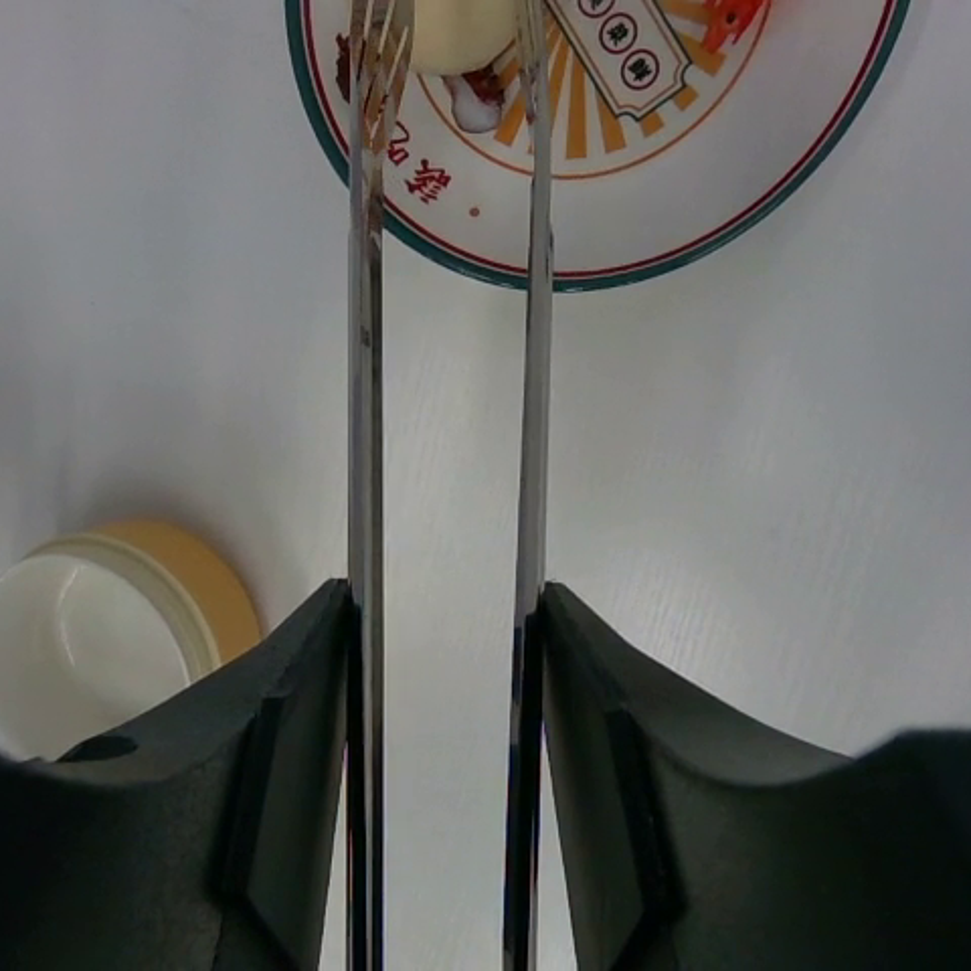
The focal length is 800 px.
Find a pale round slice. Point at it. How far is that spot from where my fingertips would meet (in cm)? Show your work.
Where the fingertips would meet: at (443, 597), depth ≈ 14.9 cm
Pale round slice: at (460, 35), depth ≈ 27.1 cm
Forward = object depth − fingertip depth = 27.1 − 14.9 = 12.2 cm
Right of the fingertips ≈ 0.4 cm
Down from the fingertips ≈ -17.8 cm
Straight-line distance = √(forward² + right² + down²) = √(12.2² + 0.4² + (-17.8)²) = 21.6 cm
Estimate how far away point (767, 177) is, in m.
0.25
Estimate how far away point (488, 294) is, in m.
0.30
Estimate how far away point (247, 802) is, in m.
0.07
